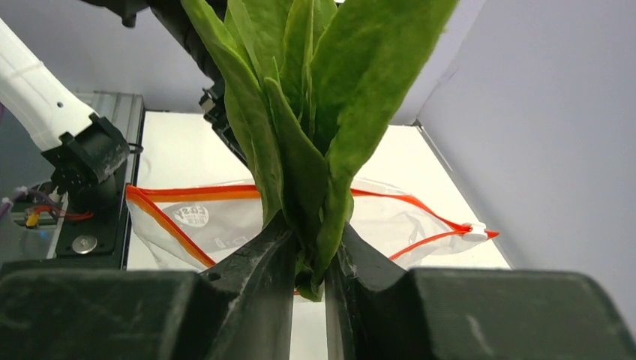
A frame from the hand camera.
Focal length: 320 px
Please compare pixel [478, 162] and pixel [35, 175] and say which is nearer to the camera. pixel [35, 175]
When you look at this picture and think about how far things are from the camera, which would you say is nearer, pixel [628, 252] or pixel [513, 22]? pixel [628, 252]
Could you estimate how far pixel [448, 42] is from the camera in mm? 811
